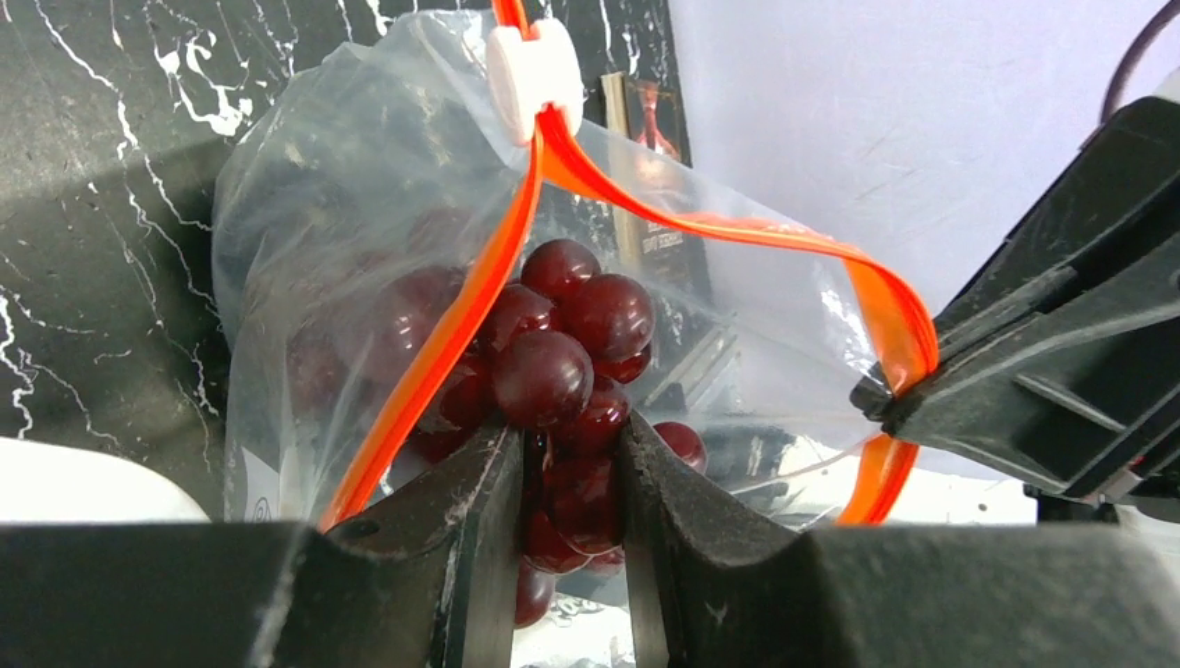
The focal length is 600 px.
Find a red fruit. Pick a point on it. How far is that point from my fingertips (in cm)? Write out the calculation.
Where the fingertips would meet: pixel (571, 415), depth ≈ 14.9 cm
Red fruit: pixel (543, 369), depth ≈ 11.7 cm
Ahead = object depth - fingertip depth = 11.7 - 14.9 = -3.2 cm
Right of the fingertips ≈ -0.5 cm
Down from the fingertips ≈ -1.3 cm
Total distance = sqrt(ahead^2 + right^2 + down^2) = sqrt((-3.2)^2 + (-0.5)^2 + (-1.3)^2) = 3.5 cm
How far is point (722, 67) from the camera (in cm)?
69.6
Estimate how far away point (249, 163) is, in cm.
26.2
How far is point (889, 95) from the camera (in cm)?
62.3
